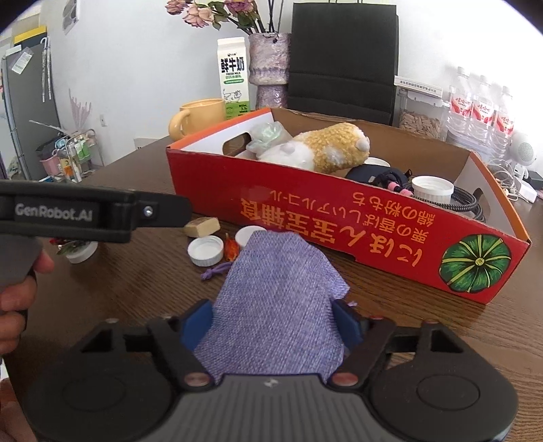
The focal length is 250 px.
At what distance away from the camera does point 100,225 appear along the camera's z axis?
7.5cm

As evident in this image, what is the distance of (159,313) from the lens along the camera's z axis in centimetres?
16.5

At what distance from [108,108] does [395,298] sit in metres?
1.661

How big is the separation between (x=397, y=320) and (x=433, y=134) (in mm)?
466

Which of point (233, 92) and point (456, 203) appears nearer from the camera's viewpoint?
point (456, 203)

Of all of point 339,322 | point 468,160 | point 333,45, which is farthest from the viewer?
point 333,45

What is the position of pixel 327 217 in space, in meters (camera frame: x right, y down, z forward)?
(0.041, -0.021, 0.183)

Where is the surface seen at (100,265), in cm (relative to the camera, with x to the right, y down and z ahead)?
(-16.5, 1.9, 20.2)

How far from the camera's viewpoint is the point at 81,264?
0.205 metres

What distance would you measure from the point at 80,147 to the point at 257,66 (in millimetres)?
1381

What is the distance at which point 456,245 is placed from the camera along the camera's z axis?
142 mm

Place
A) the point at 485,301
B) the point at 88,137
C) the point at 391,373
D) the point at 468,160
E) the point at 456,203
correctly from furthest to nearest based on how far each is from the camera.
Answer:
the point at 88,137 > the point at 468,160 > the point at 456,203 > the point at 485,301 > the point at 391,373

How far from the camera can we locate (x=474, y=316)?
5.89 inches

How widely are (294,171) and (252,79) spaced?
1.763ft

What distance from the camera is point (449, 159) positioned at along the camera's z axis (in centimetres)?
28.2

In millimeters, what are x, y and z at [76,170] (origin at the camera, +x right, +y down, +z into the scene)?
(-1331, -512, 1286)

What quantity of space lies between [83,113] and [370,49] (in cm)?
192.3

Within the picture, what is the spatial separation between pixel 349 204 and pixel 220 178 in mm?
109

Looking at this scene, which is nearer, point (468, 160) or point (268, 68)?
point (468, 160)

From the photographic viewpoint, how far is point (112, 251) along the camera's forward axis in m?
0.217

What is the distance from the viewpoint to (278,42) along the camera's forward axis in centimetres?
46.7

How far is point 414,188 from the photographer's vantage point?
0.639 feet

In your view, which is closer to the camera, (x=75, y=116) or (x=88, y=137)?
(x=88, y=137)
